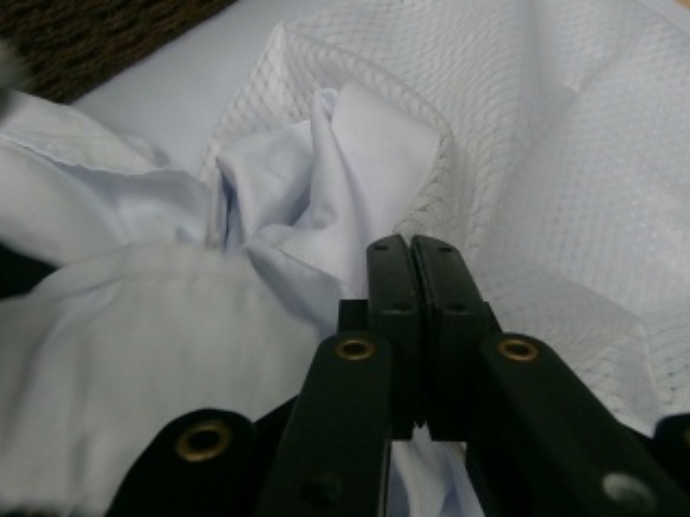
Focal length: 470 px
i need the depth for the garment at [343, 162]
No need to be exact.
7 in
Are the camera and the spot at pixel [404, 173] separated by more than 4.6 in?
Yes
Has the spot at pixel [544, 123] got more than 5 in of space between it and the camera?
Yes
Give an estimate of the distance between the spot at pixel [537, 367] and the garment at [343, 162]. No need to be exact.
5 in
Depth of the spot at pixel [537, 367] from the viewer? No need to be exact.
3 in
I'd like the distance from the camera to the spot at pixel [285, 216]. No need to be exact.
8 in
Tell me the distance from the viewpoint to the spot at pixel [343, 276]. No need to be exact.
6 in
